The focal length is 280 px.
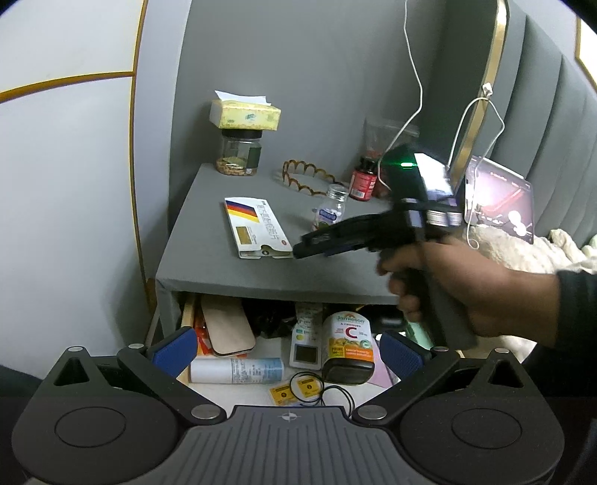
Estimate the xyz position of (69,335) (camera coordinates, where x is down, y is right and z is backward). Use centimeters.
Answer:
(10.2, -30.4, -29.4)

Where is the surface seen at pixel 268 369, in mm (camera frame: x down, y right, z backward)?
(143, -25, -357)

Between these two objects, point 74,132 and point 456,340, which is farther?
point 74,132

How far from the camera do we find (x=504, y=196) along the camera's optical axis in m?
0.55

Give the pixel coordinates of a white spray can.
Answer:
[237, 370]

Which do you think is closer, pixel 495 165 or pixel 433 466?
pixel 433 466

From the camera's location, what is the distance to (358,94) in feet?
1.83

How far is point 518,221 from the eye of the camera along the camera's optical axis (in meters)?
0.56

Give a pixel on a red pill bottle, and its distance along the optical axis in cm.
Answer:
(364,179), 57.7 cm

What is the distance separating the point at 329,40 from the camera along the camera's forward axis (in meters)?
0.47

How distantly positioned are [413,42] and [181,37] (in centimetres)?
54.4

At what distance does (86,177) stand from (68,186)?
0.04 meters

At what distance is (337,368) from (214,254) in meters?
0.22

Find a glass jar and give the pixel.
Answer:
(239, 157)

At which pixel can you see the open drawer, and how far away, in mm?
[188, 313], 360 mm

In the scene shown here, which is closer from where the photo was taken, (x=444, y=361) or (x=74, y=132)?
(x=444, y=361)

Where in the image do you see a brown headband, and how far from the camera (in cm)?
[302,181], 61.6 cm

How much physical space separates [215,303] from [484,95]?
659 millimetres

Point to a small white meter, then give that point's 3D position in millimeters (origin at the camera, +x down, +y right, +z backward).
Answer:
[306, 345], at (125, 30, -410)

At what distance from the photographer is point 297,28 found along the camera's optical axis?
454 mm

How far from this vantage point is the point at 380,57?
1.643 feet

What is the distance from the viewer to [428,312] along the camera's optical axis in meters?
0.21

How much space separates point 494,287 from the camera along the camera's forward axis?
6.40 inches
